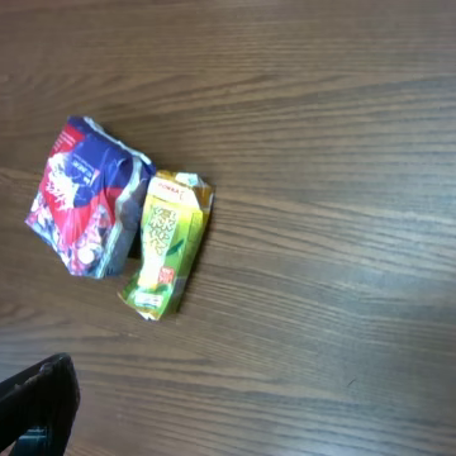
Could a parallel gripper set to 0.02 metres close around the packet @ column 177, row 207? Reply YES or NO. NO.
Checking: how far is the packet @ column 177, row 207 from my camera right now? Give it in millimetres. It's roughly 383 millimetres from the lens.
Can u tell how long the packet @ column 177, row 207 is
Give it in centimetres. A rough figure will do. I make the packet @ column 177, row 207 about 14 centimetres.
